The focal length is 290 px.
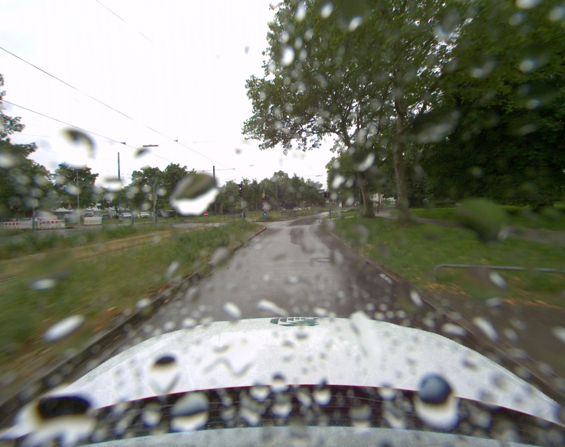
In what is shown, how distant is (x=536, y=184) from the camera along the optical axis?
1615 centimetres

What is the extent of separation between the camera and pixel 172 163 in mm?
58791

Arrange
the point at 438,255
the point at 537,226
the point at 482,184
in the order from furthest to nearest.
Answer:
1. the point at 482,184
2. the point at 537,226
3. the point at 438,255

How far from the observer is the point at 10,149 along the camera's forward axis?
844 inches

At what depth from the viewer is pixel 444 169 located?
20151 millimetres

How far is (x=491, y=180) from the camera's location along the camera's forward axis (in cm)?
1783

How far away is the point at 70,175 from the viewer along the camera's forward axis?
4084cm

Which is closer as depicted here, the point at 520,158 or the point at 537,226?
the point at 537,226

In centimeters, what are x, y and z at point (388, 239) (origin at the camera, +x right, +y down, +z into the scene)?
(389, 58, 1073)

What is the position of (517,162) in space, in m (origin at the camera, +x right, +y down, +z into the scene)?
(13.87, -3.56, 16.75)

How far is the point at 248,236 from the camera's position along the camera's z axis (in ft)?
48.0

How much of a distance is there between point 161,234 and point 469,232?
1801 centimetres

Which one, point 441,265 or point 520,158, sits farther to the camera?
point 520,158

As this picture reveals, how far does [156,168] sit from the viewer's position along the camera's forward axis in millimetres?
47332

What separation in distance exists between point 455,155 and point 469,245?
15318 mm

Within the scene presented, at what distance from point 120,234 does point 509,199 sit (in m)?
24.0

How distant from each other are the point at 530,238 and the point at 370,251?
527 centimetres

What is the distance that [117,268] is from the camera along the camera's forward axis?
6.58 metres

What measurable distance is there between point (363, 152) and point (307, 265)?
788 inches

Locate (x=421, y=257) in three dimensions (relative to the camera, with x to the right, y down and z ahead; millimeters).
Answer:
(3688, 868, 7756)

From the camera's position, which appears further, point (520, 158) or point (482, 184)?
point (482, 184)

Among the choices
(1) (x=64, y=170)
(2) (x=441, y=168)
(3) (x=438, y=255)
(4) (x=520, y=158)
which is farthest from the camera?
(1) (x=64, y=170)

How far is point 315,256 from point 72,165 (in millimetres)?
43637
